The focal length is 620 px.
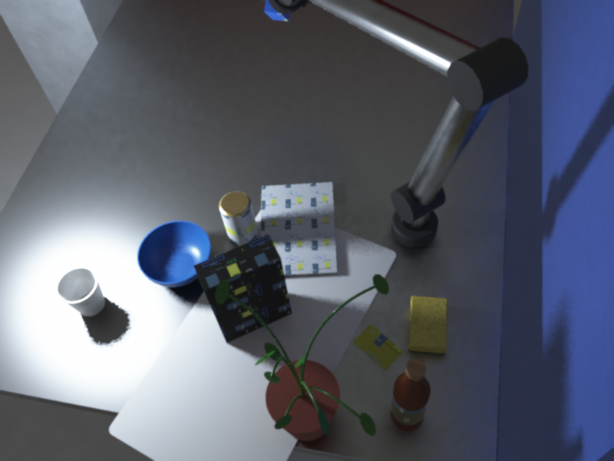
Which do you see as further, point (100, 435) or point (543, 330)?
point (100, 435)

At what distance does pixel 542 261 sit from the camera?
4.357ft

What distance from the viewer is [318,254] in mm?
1334

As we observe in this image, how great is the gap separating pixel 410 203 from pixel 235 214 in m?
0.354

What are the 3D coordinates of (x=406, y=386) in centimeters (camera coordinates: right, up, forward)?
(15.8, -24.7, 99.1)

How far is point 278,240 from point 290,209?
87 millimetres

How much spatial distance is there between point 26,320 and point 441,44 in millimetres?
994

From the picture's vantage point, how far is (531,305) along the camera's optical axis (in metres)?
1.381

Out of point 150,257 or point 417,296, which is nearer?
point 417,296

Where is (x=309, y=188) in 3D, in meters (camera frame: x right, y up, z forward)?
(0.006, 0.096, 1.435)

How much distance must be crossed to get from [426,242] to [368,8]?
51.9cm

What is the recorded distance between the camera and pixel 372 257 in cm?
133.4

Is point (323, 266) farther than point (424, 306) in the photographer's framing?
Yes

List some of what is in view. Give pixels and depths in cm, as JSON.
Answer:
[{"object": "bottle", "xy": [410, 396], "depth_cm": 99.9}, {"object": "card", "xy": [377, 346], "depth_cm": 122.0}, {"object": "cup", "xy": [80, 288], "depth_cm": 131.5}, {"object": "book", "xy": [301, 227], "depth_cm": 137.7}]

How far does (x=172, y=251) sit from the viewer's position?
137.4 centimetres

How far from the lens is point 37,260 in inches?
54.89

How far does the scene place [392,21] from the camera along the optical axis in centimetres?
98.0

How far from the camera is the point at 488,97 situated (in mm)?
853
